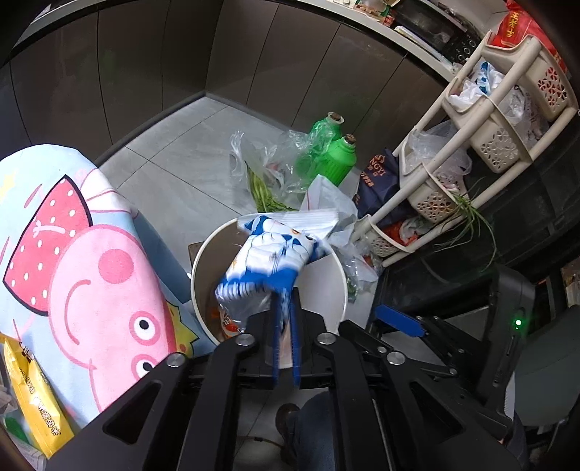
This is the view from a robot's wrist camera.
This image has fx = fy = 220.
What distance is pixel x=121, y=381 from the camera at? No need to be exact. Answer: 9 cm
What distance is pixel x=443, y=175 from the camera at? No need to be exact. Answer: 56 cm
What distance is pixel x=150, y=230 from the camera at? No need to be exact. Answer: 21 cm
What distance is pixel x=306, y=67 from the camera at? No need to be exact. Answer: 80 cm
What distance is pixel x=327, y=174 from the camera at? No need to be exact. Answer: 77 cm
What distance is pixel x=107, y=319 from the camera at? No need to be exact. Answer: 11 cm
